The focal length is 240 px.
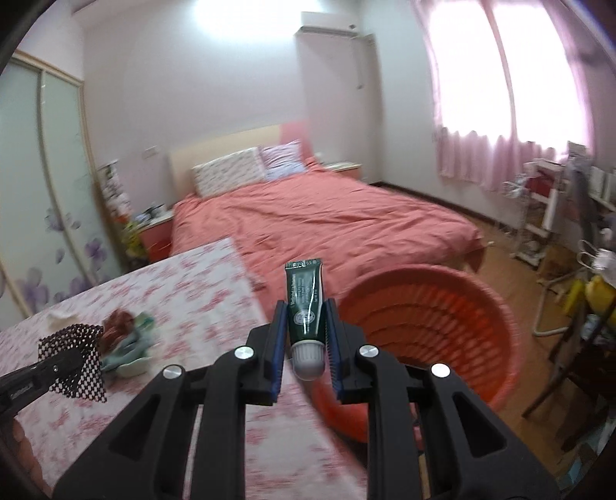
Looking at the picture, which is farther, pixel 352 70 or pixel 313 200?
pixel 352 70

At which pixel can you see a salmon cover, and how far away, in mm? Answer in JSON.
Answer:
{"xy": [327, 219], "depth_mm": 1232}

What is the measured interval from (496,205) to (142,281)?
2.613m

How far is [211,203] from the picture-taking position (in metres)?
1.881

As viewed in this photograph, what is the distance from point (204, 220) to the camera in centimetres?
155.8

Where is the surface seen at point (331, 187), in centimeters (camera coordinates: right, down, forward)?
(18.9, -48.8, 174.3)

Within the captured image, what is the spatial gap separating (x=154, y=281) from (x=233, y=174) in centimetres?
187.5

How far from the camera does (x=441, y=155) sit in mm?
2101

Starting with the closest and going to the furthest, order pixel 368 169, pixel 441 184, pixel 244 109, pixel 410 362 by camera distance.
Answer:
1. pixel 410 362
2. pixel 244 109
3. pixel 441 184
4. pixel 368 169

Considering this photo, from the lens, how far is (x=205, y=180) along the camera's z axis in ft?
6.564

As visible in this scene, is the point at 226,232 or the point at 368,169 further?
the point at 368,169

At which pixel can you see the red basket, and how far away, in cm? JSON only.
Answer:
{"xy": [435, 319], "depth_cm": 37.1}

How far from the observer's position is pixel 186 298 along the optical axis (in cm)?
36.1

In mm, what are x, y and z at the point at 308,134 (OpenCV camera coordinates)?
(21, -1323, 2434)

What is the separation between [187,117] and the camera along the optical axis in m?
1.893

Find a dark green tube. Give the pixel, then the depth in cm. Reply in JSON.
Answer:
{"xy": [305, 303], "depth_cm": 11.8}

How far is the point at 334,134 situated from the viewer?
2.647 m

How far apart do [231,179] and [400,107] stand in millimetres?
2190

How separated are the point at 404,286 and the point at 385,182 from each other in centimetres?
310.6

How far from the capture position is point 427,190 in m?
2.528
